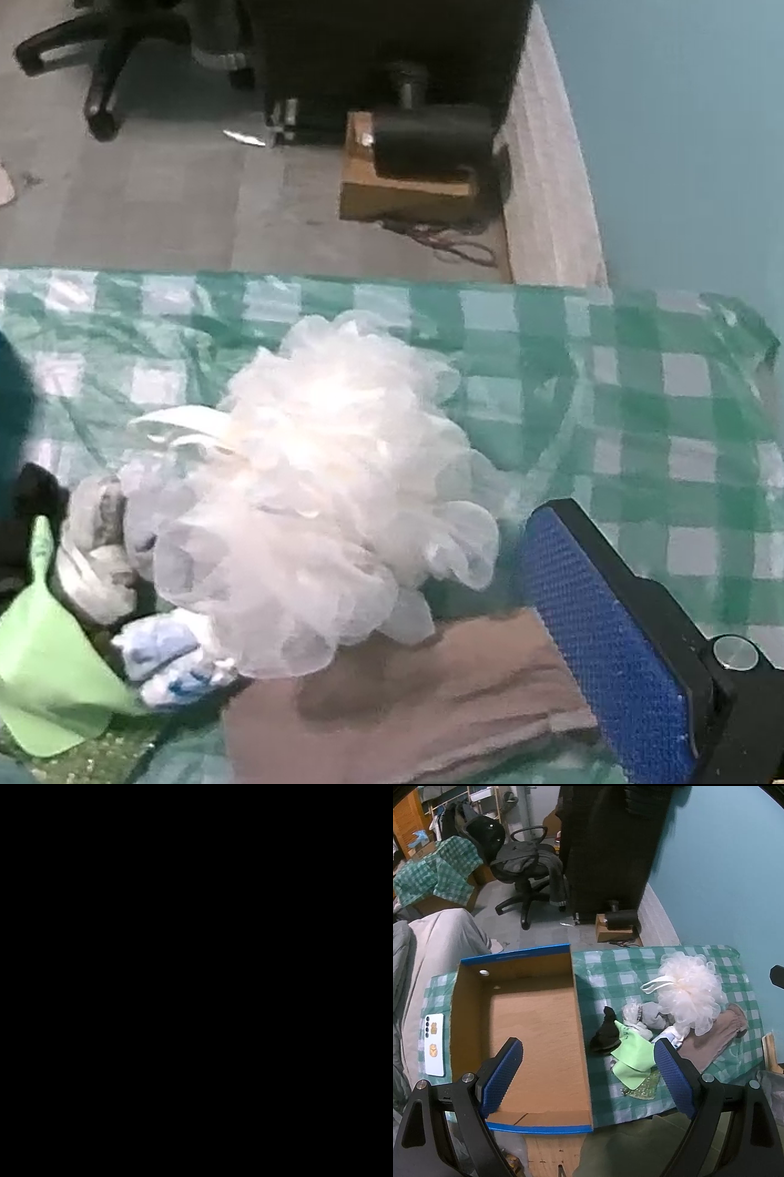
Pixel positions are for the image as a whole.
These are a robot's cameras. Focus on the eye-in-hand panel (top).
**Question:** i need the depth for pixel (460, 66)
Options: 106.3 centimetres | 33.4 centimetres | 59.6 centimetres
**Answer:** 106.3 centimetres

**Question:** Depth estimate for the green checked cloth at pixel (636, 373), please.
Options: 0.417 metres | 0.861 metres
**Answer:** 0.417 metres

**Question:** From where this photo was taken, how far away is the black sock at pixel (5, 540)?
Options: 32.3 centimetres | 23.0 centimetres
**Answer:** 32.3 centimetres

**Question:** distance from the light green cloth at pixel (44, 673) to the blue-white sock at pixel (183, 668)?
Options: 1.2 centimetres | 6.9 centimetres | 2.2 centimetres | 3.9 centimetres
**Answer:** 6.9 centimetres

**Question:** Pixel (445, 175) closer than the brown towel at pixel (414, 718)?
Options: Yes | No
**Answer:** No

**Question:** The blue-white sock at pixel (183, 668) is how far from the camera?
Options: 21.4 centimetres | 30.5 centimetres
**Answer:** 30.5 centimetres

